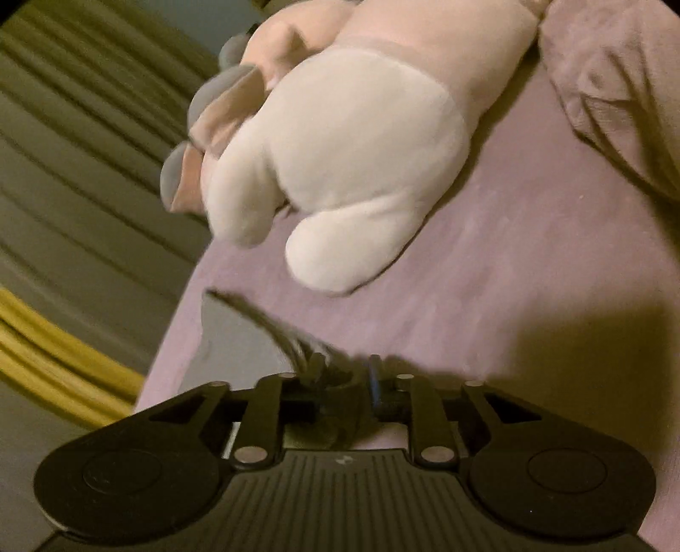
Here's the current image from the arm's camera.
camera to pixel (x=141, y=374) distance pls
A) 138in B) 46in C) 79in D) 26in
B)
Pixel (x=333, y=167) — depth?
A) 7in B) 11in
A)
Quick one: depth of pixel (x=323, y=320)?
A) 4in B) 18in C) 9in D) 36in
C)
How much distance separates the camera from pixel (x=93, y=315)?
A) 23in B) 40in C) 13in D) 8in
B)
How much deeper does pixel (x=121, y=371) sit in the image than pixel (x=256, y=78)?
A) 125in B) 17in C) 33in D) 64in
C)
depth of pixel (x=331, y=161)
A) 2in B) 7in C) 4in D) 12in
B)
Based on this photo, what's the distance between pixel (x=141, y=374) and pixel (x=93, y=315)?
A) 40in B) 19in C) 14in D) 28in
C)
